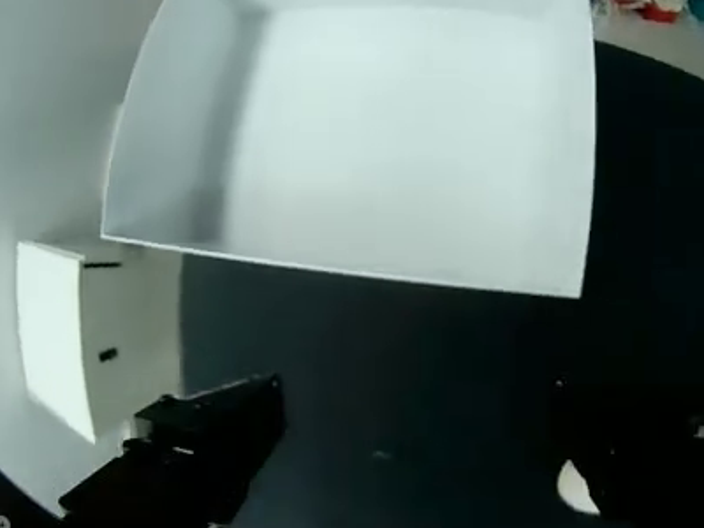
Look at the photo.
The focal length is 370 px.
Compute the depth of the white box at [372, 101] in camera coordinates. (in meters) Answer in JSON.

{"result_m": 0.353}

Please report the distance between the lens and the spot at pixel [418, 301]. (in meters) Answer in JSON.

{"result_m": 0.351}

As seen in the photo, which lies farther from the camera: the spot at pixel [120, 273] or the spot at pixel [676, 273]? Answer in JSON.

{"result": "spot at pixel [120, 273]"}

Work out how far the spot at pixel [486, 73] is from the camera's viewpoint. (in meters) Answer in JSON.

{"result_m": 0.324}

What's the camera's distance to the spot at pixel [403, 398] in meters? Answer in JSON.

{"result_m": 0.357}

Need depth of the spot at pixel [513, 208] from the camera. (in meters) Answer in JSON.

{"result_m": 0.325}

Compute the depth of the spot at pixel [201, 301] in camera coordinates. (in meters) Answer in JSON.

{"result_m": 0.410}

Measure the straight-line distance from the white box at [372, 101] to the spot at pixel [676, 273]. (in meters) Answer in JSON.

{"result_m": 0.375}

